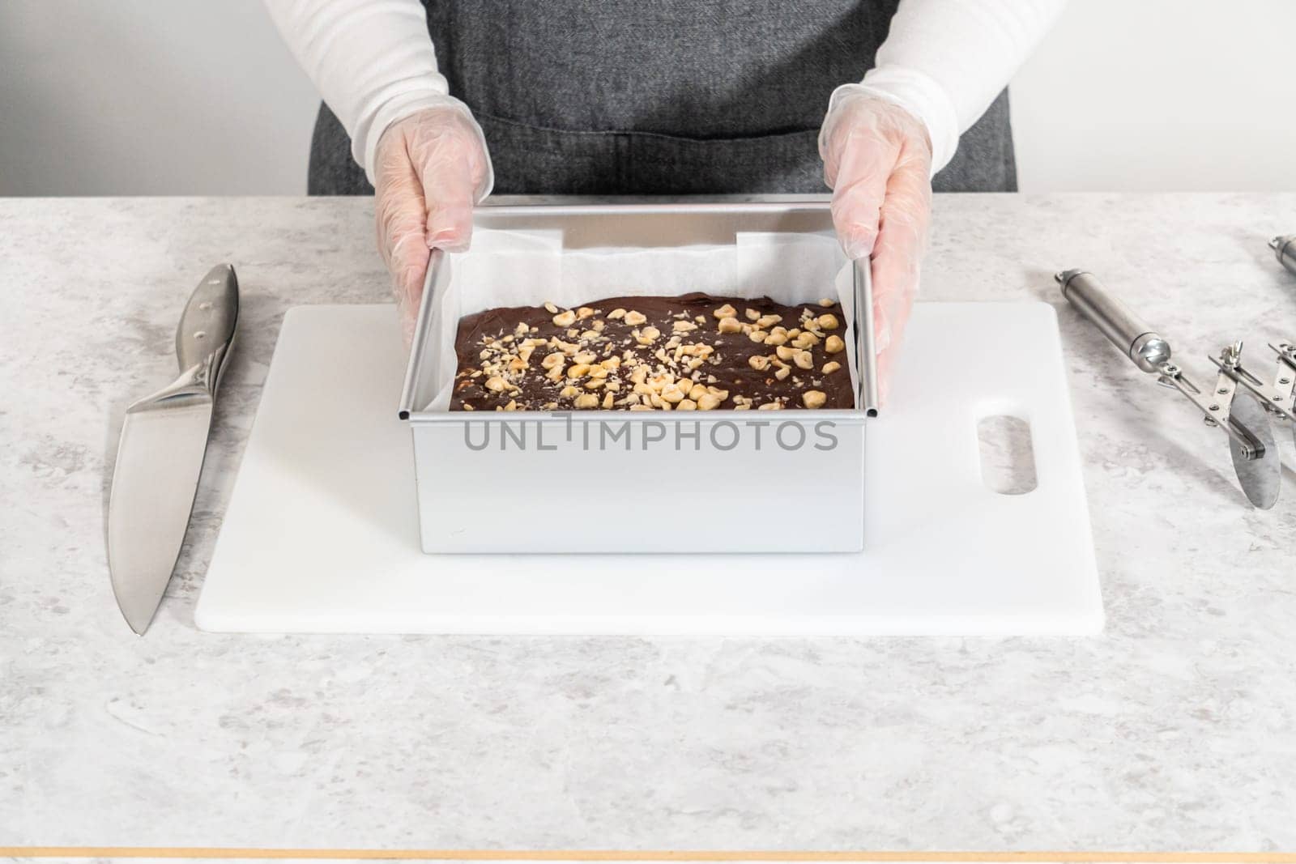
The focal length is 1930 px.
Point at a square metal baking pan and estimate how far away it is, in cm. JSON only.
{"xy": [641, 449], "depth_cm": 89.1}
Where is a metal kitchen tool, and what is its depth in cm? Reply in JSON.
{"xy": [168, 453], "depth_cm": 99.4}
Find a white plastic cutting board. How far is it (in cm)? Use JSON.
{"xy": [901, 582], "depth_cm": 91.9}
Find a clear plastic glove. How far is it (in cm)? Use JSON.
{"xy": [879, 202], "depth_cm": 102.0}
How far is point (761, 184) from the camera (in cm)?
125.1
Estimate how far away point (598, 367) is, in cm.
98.8
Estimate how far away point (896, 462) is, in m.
0.988
